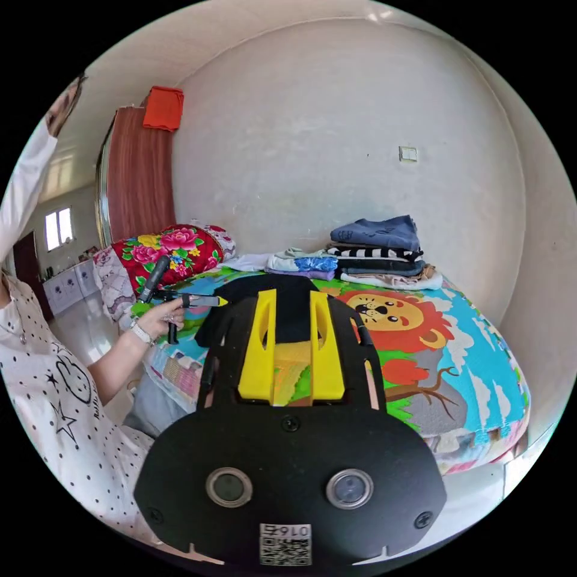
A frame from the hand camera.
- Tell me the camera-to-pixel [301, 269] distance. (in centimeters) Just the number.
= 111.7
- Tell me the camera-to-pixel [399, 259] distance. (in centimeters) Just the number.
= 86.5
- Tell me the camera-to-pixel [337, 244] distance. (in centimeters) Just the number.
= 106.2
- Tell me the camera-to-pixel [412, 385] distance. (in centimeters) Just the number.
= 34.7
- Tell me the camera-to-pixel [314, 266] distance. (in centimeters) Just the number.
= 107.8
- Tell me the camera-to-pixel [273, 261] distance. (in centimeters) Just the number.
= 121.0
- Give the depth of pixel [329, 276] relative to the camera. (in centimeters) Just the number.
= 107.5
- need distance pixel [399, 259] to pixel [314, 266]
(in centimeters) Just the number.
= 53.7
